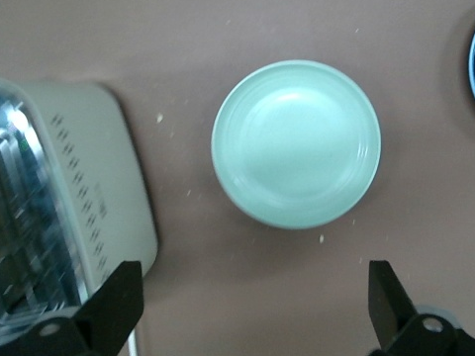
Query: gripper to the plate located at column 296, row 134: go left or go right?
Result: Right, as far as I can tell.
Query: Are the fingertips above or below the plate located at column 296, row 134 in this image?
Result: The fingertips appear below the plate located at column 296, row 134 in the image.
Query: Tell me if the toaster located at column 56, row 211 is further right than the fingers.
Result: No.
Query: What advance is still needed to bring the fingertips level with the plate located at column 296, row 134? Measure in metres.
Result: 0.309 metres more.
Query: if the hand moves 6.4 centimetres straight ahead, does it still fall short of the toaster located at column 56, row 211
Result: Yes.
